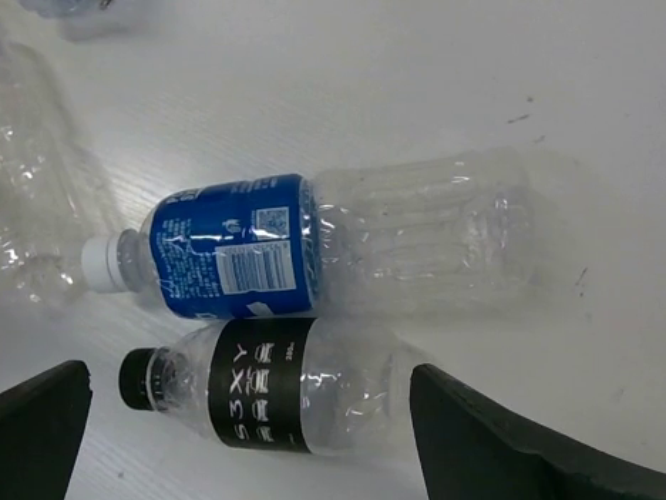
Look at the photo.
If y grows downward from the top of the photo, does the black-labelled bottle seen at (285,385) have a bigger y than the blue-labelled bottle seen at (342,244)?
yes
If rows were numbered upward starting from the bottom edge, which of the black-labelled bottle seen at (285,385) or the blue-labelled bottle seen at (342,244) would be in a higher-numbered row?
the blue-labelled bottle
